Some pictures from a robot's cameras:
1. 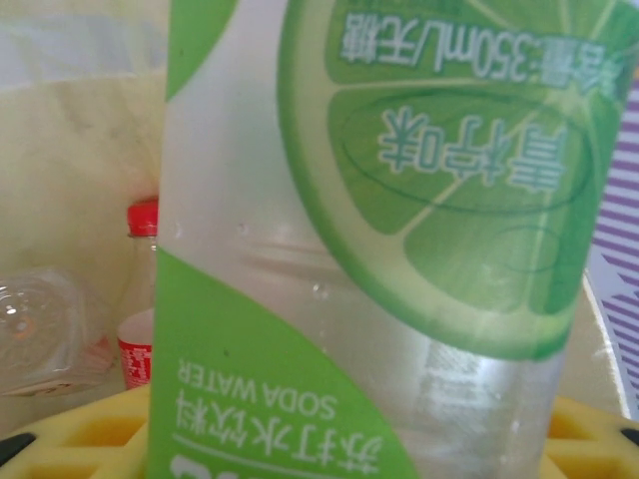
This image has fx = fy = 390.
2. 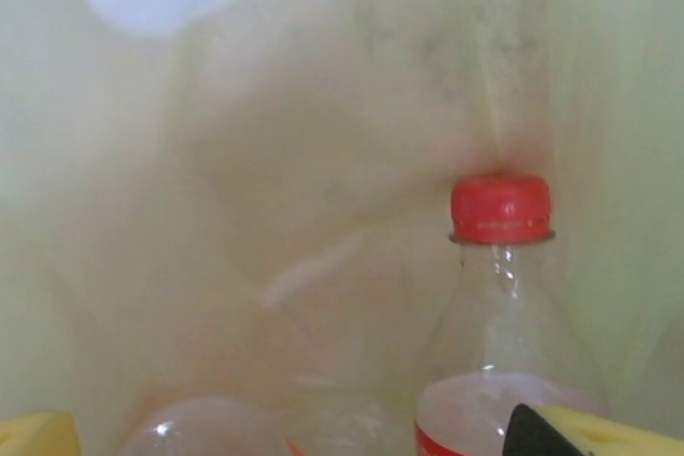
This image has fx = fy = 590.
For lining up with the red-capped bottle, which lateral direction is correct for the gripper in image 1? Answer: left
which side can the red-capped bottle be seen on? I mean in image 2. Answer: right
